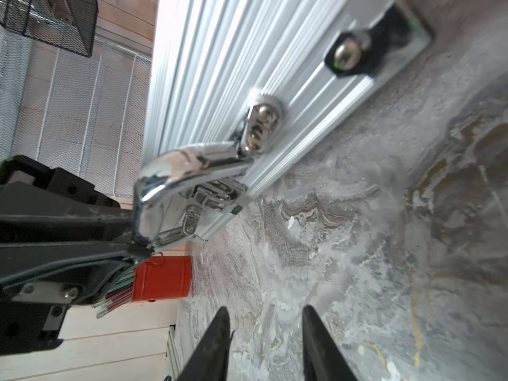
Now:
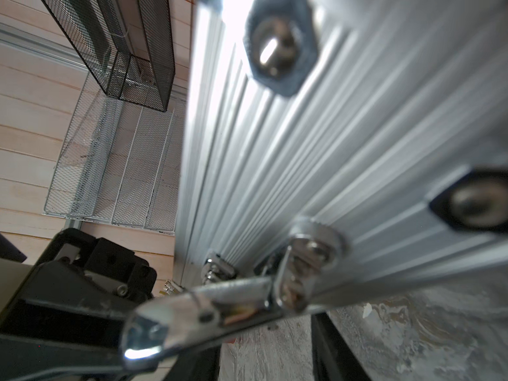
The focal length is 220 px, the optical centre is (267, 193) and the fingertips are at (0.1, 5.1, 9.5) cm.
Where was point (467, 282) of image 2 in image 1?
[354, 173]
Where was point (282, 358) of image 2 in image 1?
[228, 289]
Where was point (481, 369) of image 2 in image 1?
[358, 232]
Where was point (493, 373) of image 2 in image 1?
[364, 232]
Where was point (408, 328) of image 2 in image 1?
[317, 224]
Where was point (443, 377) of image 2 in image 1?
[337, 248]
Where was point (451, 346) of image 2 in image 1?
[342, 225]
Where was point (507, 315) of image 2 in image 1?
[374, 189]
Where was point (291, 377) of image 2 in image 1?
[236, 300]
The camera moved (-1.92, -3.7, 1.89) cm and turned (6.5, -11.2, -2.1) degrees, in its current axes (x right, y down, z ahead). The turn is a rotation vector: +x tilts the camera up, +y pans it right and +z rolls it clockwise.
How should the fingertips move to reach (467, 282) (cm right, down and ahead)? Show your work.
In image 1: (354, 173)
Lens distortion: small, but non-square pixels can throw off triangulation
Depth ≈ 11.6 cm
Right of the camera ≈ 10.6 cm
Down from the camera ≈ 4.4 cm
From the fingertips = (right, down, depth) - fingertips = (10.6, 4.4, 11.6) - (0.1, 5.1, 9.5) = (10.5, -0.7, 2.1) cm
Would the fingertips close on that exact spot? no
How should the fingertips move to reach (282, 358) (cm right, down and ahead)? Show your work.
In image 1: (228, 289)
Lens distortion: small, but non-square pixels can throw off triangulation
Depth ≈ 28.5 cm
Right of the camera ≈ 2.0 cm
Down from the camera ≈ 20.0 cm
From the fingertips = (right, down, depth) - fingertips = (2.0, 20.0, 28.5) - (0.1, 5.1, 9.5) = (1.9, 14.9, 19.0) cm
Would the fingertips close on that exact spot? no
